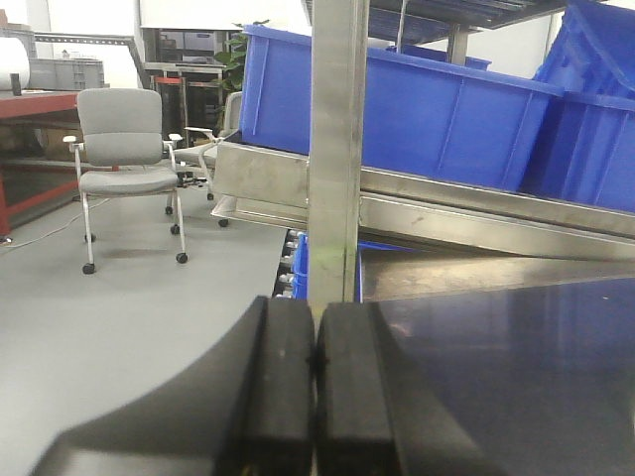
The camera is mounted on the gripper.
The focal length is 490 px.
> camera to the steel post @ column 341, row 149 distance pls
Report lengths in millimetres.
585 millimetres, roughly.
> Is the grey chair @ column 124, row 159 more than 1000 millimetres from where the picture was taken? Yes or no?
yes
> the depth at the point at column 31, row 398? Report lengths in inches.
Close to 61.6 inches.
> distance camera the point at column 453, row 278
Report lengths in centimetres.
Roughly 55.3 centimetres from the viewpoint.
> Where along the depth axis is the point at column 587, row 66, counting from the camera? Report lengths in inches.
Close to 28.6 inches.
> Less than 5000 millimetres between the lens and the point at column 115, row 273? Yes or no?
yes
